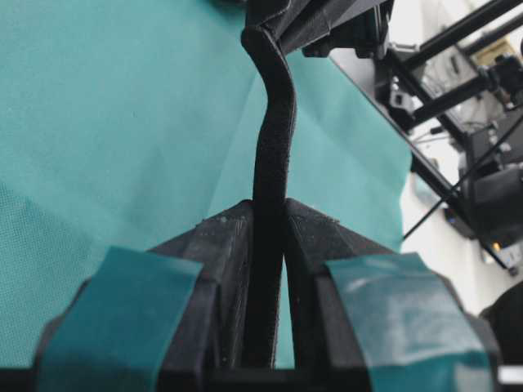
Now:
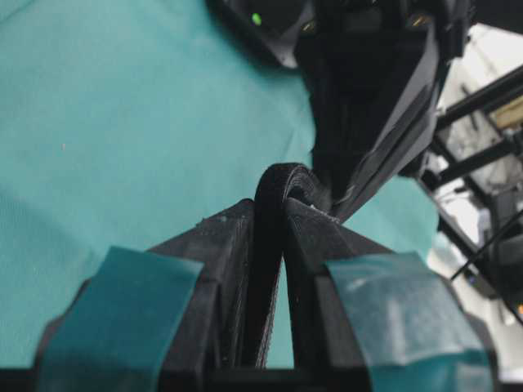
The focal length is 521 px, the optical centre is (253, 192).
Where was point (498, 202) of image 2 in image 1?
[474, 141]
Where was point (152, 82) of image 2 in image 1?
[96, 22]
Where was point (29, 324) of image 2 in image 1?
out of view
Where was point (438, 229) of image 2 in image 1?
[411, 169]
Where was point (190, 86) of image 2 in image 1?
[140, 26]
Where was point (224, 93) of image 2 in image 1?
[178, 33]
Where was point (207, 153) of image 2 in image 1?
[161, 97]
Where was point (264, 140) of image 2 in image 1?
[224, 82]
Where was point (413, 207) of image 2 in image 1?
[386, 148]
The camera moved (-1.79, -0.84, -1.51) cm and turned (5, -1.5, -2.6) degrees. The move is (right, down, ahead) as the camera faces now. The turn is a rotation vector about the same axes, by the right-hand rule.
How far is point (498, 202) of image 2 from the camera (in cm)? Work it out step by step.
Same point in image 1: (474, 141)
Lens distortion: small
Without the rotation = (474, 141) rotated by (-5, 1.5, 2.6) degrees = (490, 197)
Parallax in x = 490 - 498 = -8 px, too small to triangulate
Estimated depth ≈ 74.5 cm
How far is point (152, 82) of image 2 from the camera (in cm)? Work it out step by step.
Same point in image 1: (96, 22)
Lens distortion: small
Without the rotation = (96, 22) rotated by (-5, 1.5, 2.6) degrees = (121, 66)
Parallax in x = 121 - 152 = -31 px
Pixels from centre = 121 - 253 = -132 px
Depth = (focal length × move right - pixels from centre × move ahead) / parallax = (521 × (-1.79) - (-132) × (-1.51)) / (-31) = (-932.59 - 199.32) / (-31) = -1131.91 / (-31) = 36.5 cm
